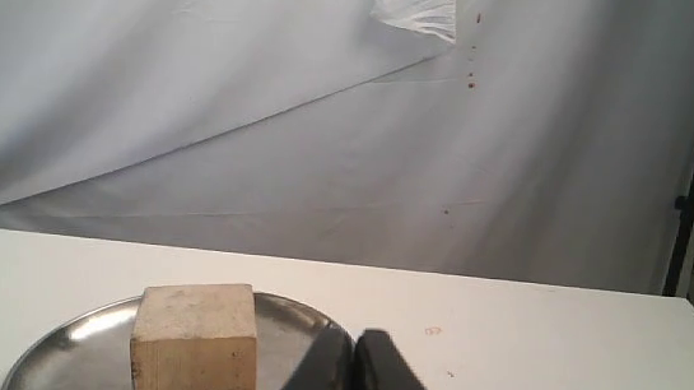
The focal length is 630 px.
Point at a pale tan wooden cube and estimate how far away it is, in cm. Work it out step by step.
Position in the image: (194, 340)
Opposite edges: (131, 367), (257, 360)
Apparent size = sqrt((257 - 131)^2 + (367 - 360)^2) = 126 px
Actual size: about 7.9 cm
Distance from the camera = focal length * actual size / apparent size = 630 * 7.9 / 126 = 39.5 cm
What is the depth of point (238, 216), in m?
1.269
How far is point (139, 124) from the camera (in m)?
1.205
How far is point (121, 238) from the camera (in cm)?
130.2
